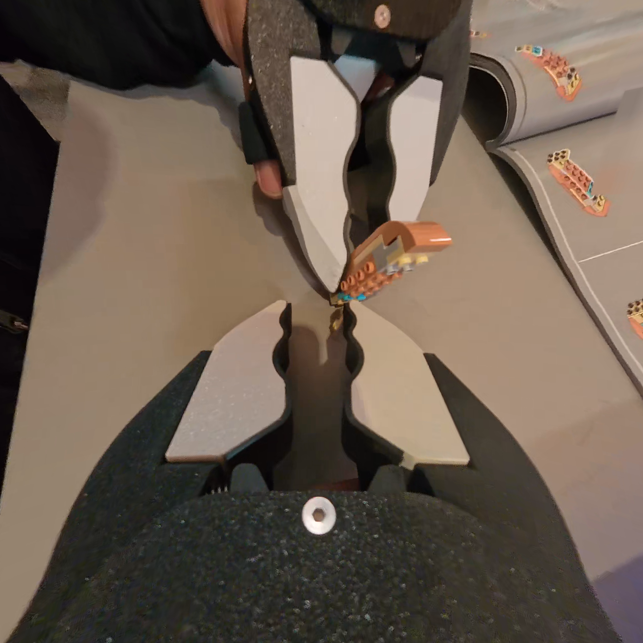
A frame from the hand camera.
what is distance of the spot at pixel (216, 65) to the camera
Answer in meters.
Approximately 0.220 m.
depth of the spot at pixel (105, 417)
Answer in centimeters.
Approximately 14.4 cm.
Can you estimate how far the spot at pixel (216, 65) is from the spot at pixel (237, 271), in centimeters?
Approximately 18.1 cm.
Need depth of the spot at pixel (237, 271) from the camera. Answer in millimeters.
Approximately 170 mm.
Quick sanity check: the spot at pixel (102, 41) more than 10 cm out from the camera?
Yes.
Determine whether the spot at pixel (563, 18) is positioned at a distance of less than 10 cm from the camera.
No.
